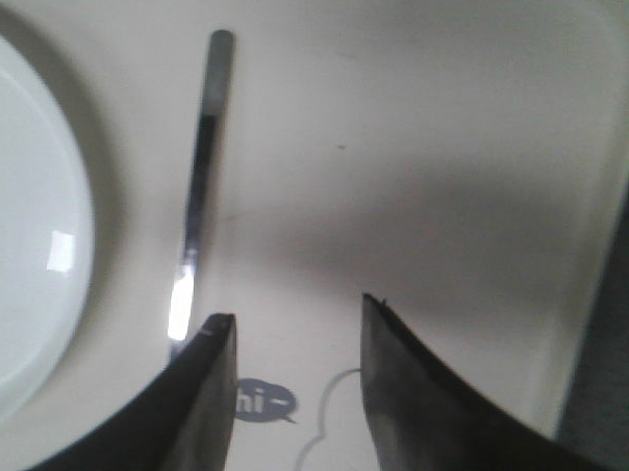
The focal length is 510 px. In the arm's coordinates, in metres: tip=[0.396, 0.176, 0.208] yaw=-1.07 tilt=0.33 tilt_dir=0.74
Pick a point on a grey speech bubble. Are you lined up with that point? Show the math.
Grey speech bubble: at (261, 402)
Spot straight below the gripper: (321, 281)
Error right in the image: about -0.026 m
Error up in the image: about -0.049 m
Image right, in the arm's axes = (cos(yaw), sin(yaw)) = (cos(-1.07), sin(-1.07)) = (0.480, -0.877)
Image up, in the arm's axes = (-sin(yaw), cos(yaw)) = (0.877, 0.480)
Move = error right * image right + error up * image up = -0.026 * (0.480, -0.877) + (-0.049) * (0.877, 0.480) = (-0.055, -0.001) m
Goal = tip + move = (0.396, 0.176) + (-0.055, -0.001) = (0.341, 0.175) m
Distance to move = sqrt((-0.055)^2 + (-0.001)^2) = 0.055 m
Lined up (within 0.02 m)? 0.055 >= 0.02, so no
